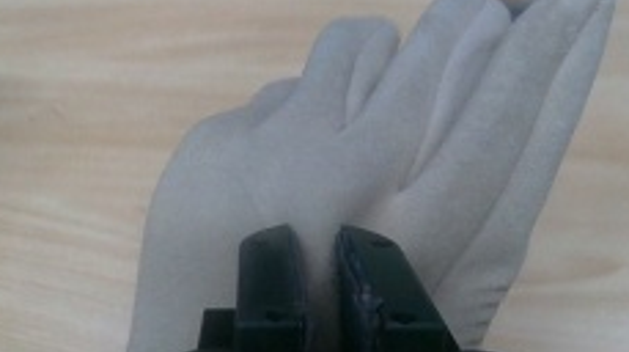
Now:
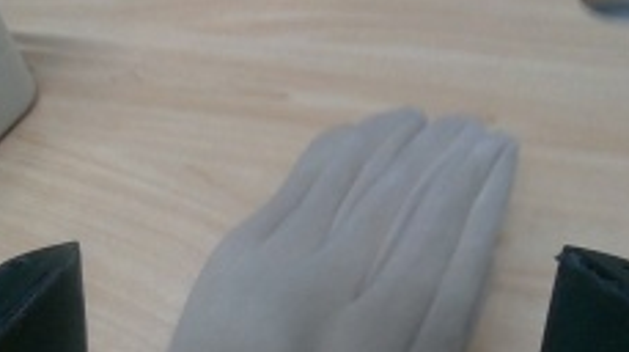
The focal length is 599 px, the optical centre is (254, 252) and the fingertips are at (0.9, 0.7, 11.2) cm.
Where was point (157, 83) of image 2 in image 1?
[83, 119]
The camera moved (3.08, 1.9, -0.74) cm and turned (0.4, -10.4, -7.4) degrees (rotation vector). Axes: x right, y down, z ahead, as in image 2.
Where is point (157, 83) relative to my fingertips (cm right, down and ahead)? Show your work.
Same point in image 1: (83, 119)
Lens distortion: small
Corrected for the turn = (83, 119) rotated by (-0.4, 10.4, 7.4) degrees = (213, 114)
Shift in x = 213 - 157 = 56 px
Pixels from centre = 213 - 254 = -41 px
Depth = (focal length * move right - pixels from centre * move ahead) / shift = (599 * 3.08 - (-41) * (-0.74)) / 56 = (1844.92 - 30.34) / 56 = 1814.58 / 56 = 32.4 cm
Right of the camera = (x - centre x) * depth / focal length = (157 - 254) * 32.4 / 599 = -5.2 cm
Down from the camera = (y - centre y) * depth / focal length = (83 - 252) * 32.4 / 599 = -9.1 cm
Offset = (right, down, depth) - fingertips = (-5.2, -9.1, 32.4) - (0.9, 0.7, 11.2) = (-6.1, -9.8, 21.2) cm
Between the fingers? no
